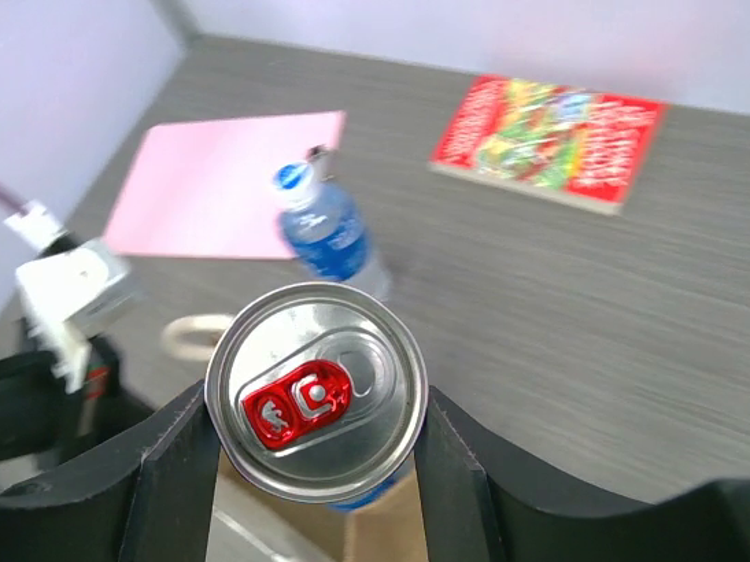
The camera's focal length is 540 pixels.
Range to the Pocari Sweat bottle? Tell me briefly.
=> Approximately 41.1 centimetres.
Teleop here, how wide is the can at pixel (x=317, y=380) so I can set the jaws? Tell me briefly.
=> Close to 5.0 centimetres.
